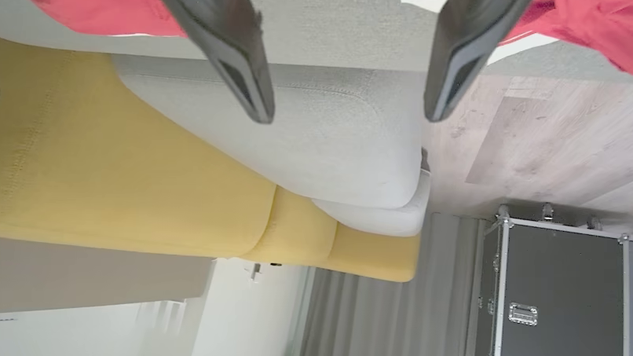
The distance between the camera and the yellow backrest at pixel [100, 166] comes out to 851 millimetres.
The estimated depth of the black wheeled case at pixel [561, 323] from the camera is 2144 millimetres.
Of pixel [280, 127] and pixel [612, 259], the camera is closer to pixel [280, 127].
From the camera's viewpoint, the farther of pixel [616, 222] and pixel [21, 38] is pixel [616, 222].
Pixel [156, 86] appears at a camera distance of 751 millimetres.
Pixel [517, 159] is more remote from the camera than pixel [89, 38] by 1149 millimetres.
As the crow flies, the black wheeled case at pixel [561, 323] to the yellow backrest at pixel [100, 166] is 2420 millimetres.
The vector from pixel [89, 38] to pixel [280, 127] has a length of 344 millimetres.
